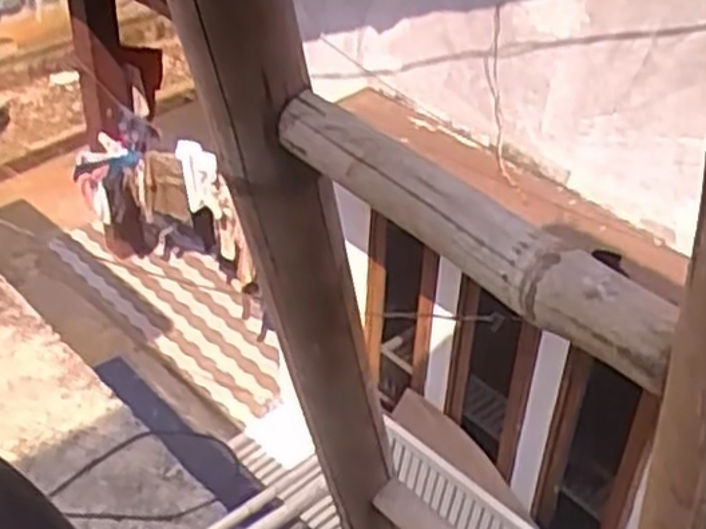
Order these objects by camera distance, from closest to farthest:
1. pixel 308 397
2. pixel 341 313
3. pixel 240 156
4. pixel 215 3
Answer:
pixel 215 3 → pixel 240 156 → pixel 341 313 → pixel 308 397

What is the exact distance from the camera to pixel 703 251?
0.897ft

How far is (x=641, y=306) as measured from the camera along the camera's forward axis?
1.227 feet

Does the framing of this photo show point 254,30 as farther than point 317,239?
No

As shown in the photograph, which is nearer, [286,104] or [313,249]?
[286,104]

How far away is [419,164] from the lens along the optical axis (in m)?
0.461

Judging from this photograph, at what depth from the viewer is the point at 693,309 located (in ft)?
0.958

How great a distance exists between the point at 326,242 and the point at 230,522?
1376mm

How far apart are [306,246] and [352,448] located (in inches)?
10.16

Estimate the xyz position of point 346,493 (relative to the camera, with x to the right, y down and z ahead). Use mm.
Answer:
(-6, 213, 866)

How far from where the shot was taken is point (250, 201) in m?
0.559

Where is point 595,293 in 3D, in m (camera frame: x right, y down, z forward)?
(0.100, 0.012, 0.384)

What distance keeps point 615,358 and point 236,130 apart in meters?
0.250

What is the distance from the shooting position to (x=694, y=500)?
1.170ft

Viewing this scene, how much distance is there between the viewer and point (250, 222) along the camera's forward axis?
22.71 inches

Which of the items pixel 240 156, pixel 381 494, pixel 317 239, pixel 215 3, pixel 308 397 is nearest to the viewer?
pixel 215 3

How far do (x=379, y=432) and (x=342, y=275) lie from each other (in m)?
0.217

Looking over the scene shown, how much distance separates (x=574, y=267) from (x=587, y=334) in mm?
28

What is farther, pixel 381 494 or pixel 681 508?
pixel 381 494

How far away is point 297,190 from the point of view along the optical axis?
56.3 centimetres

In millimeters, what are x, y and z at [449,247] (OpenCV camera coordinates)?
(45, -8, 436)

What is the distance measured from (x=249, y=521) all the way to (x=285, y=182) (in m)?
1.408

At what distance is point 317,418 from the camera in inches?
30.04
